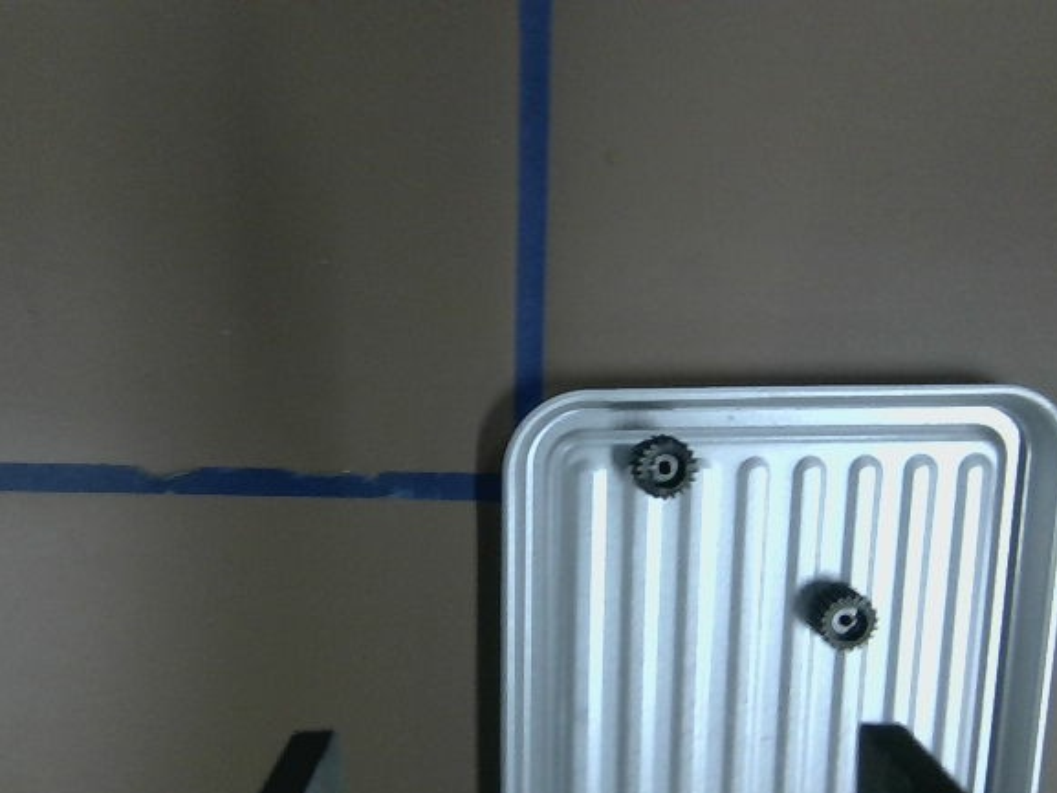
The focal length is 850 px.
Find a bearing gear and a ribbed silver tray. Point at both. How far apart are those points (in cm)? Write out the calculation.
Bearing gear: pixel (662, 466), depth ≈ 29.0 cm
Ribbed silver tray: pixel (682, 718), depth ≈ 31.5 cm
Offset in the image plane ≈ 9.5 cm
Depth offset = 31.5 - 29.0 = 2.5 cm
Total distance = sqrt(offset in the image plane^2 + depth offset^2) = sqrt(9.5^2 + 2.5^2) = 9.8 cm
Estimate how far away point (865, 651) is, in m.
0.31
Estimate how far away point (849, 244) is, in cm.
29.1
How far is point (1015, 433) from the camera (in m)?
0.30
